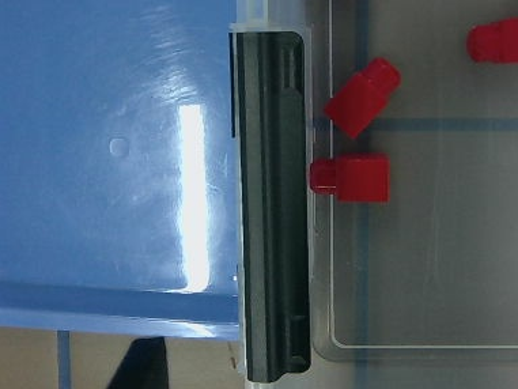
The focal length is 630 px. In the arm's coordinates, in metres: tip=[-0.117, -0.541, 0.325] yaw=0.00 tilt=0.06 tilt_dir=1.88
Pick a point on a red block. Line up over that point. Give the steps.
Red block: at (355, 177)
Spot straight below the gripper: (335, 179)
Gap right in the picture ≈ 0.014 m
Gap up in the picture ≈ 0.002 m
Picture right, in the arm's axes = (cos(yaw), sin(yaw)) = (cos(0.00), sin(0.00)) = (1.000, 0.000)
Picture up, in the arm's axes = (-sin(yaw), cos(yaw)) = (0.000, 1.000)
Move = gap right × picture right + gap up × picture up = 0.014 × (1.000, 0.000) + 0.002 × (0.000, 1.000) = (0.014, 0.002) m
Goal = tip + move = (-0.117, -0.541) + (0.014, 0.002) = (-0.103, -0.539) m
Length of the move = √(0.014² + 0.002²) = 0.014 m
Lined up before moving (within 0.02 m)? 0.014 < 0.02, so yes
